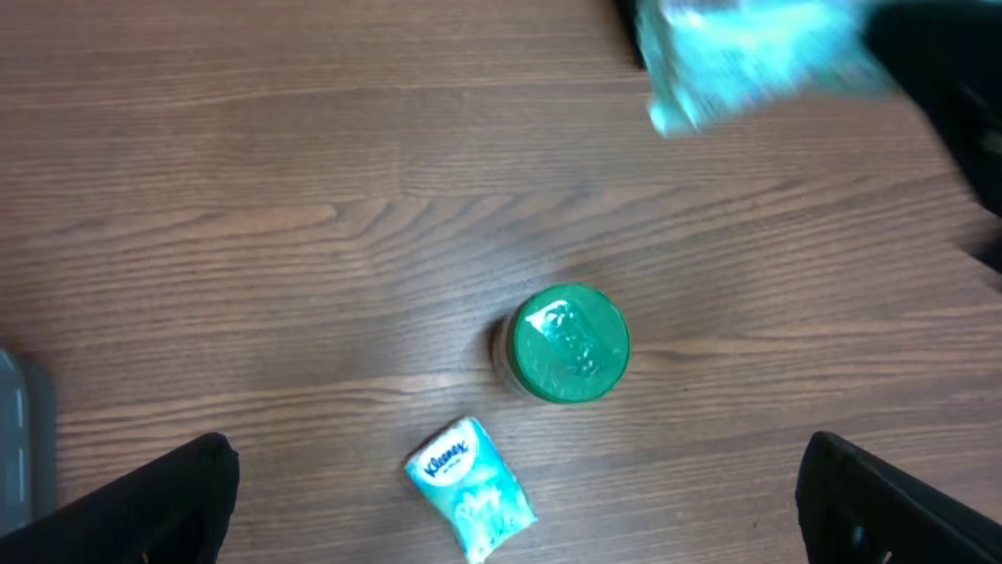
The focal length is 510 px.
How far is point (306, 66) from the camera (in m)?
0.373
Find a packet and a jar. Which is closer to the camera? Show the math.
Packet: pixel (461, 475), depth: about 30.1 cm
Jar: pixel (561, 339), depth: about 27.2 cm
Depths: 27.2 < 30.1
Closer: jar
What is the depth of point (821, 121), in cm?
43.2
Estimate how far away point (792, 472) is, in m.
0.367
